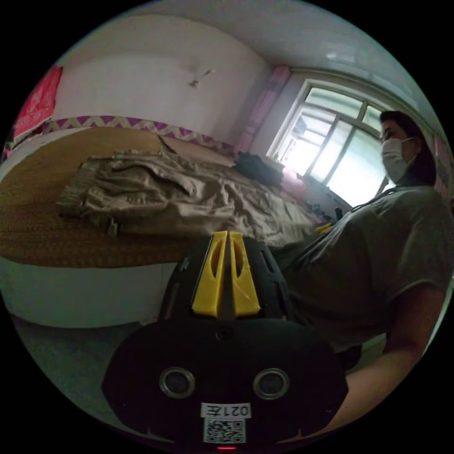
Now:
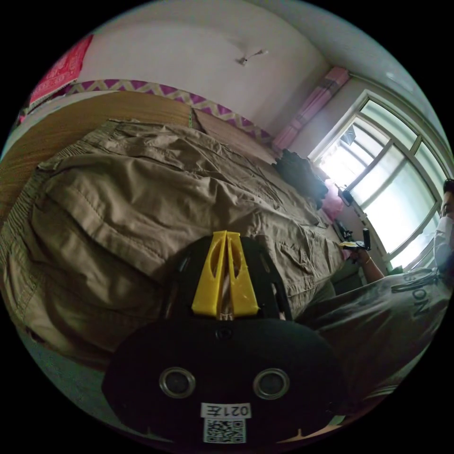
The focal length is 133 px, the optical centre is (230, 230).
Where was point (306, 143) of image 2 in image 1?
[262, 144]
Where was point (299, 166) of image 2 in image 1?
[252, 160]
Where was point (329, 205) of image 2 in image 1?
[292, 188]
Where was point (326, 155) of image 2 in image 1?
[282, 149]
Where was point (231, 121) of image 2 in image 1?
[193, 140]
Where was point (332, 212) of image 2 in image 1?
[296, 194]
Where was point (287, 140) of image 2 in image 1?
[245, 146]
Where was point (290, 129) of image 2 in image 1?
[246, 136]
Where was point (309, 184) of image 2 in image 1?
[265, 174]
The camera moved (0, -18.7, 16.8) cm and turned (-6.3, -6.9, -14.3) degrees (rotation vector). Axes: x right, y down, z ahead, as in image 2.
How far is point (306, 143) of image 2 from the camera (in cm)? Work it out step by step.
In image 1: (262, 144)
Lens distortion: too large to triangulate
Estimated depth ~ 184.8 cm
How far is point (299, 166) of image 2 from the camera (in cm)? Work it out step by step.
In image 1: (252, 160)
Lens distortion: too large to triangulate
Estimated depth ~ 84.3 cm
